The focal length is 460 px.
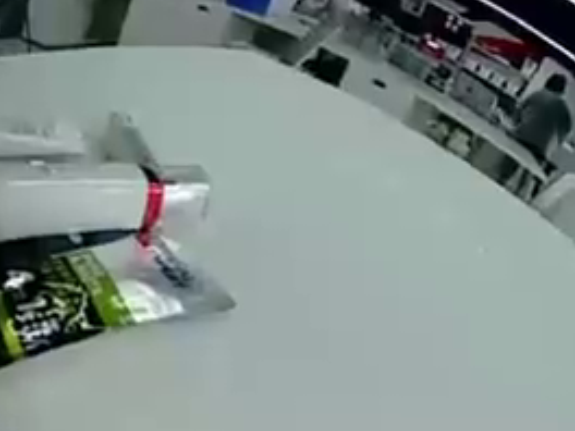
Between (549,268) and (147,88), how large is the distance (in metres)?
0.677

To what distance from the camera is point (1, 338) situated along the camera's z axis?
0.181m

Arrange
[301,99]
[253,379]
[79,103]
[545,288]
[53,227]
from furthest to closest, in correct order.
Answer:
[301,99]
[545,288]
[79,103]
[53,227]
[253,379]

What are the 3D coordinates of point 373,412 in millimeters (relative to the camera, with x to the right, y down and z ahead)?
(51, 110, 242)

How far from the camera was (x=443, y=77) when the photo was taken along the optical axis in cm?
482.6

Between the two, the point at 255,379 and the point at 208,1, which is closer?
the point at 255,379

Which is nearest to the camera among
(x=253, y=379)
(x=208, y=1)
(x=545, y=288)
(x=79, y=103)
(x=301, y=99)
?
(x=253, y=379)

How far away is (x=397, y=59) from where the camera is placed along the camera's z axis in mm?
4287

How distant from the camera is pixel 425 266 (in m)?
0.443

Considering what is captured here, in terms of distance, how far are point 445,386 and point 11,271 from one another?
28.7cm

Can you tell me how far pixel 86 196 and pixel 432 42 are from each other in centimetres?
524.9

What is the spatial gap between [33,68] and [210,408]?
554mm

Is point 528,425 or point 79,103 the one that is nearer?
point 528,425

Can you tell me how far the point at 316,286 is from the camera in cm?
33.0

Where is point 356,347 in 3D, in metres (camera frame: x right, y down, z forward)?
(0.045, 0.084, 0.287)

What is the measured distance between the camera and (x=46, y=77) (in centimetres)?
52.9

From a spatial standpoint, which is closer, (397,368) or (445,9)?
(397,368)

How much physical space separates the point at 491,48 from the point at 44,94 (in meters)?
5.197

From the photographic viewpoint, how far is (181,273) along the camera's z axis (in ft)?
0.912

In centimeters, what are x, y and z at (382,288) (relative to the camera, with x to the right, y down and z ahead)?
(7.8, 5.8, 36.6)

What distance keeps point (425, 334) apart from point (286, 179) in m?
0.220

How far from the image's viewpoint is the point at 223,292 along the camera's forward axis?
0.278 metres

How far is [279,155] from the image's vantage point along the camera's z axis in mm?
541
